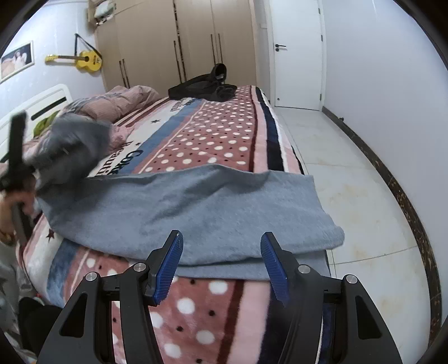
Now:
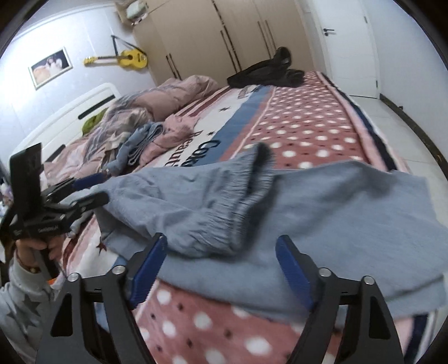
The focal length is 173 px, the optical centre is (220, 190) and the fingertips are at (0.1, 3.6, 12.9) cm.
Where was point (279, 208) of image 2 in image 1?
[161, 197]
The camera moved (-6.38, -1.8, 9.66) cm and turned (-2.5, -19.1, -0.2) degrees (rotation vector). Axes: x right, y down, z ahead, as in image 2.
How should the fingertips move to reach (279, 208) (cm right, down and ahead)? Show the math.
In image 1: (161, 197)
Lens distortion: too large to triangulate
Estimated depth ≈ 16.3 cm
Right of the camera ≈ 5.8 cm
Down from the camera ≈ 1.7 cm
From the fingertips = (right, down, depth) - fingertips = (5.8, 1.7, 16.3) - (0.1, 3.6, 12.9) = (5.7, -1.9, 3.4) cm
Between the fingers? no
